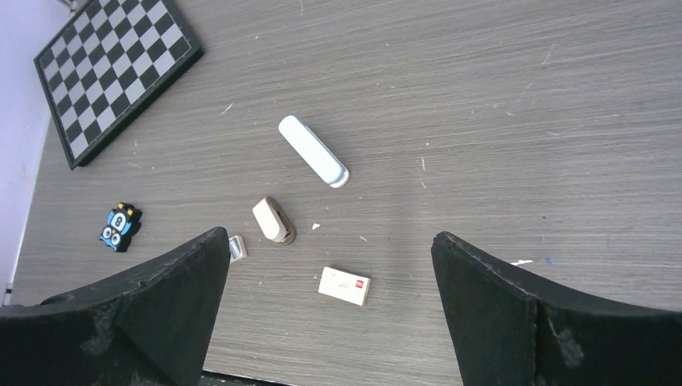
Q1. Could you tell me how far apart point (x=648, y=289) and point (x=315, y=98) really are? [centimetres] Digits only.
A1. 42

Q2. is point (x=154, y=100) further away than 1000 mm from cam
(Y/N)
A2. N.

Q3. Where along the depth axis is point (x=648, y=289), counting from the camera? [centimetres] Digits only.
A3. 32

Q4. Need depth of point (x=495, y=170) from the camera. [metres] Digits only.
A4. 0.38

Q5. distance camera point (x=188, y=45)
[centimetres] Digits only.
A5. 55

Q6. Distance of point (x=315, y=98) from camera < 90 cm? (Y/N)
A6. Y.

